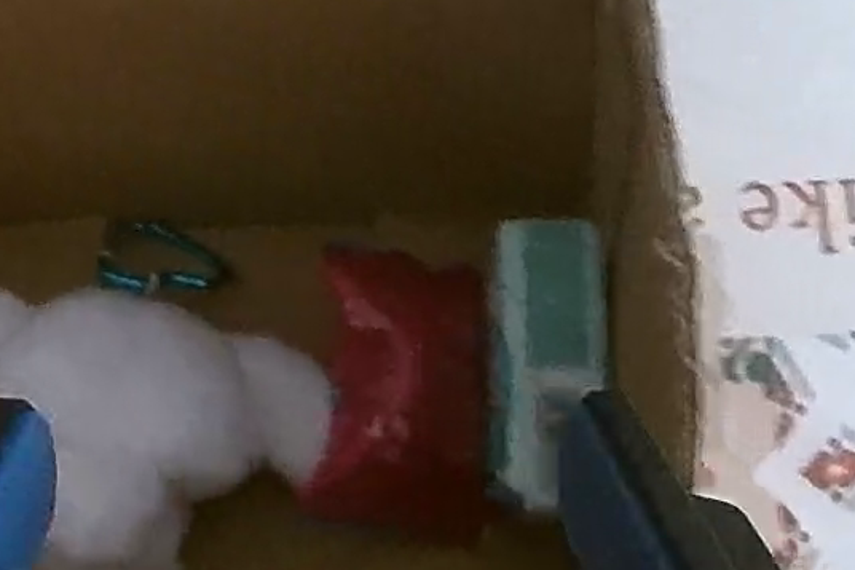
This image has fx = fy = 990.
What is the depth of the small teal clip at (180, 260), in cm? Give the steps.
True span ≈ 4.4 cm
Endpoints: (98, 255), (229, 264)
Apparent span = √((229 − 98)² + (264 − 255)²) = 131 px
Depth = focal length × true span / apparent span = 990 × 4.4 / 131 = 33.3 cm
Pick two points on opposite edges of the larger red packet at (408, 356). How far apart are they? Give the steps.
True span ≈ 7.5 cm
Endpoints: (387, 530), (420, 259)
Apparent span = √((420 − 387)² + (530 − 259)²) = 273 px
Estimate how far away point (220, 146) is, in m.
0.267
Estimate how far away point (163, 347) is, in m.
0.260
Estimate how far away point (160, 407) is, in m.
0.249
